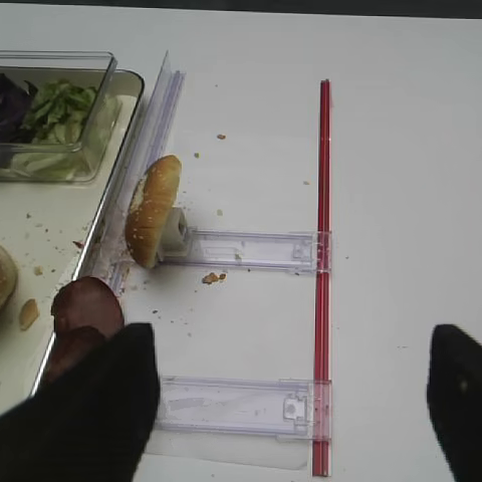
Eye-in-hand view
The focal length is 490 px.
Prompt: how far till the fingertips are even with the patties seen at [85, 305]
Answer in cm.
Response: That'd be 19.3 centimetres.

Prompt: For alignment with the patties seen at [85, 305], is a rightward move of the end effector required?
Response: no

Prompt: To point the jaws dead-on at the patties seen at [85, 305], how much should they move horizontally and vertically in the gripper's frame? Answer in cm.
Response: Move the gripper 14.0 centimetres to the left and 9.9 centimetres down.

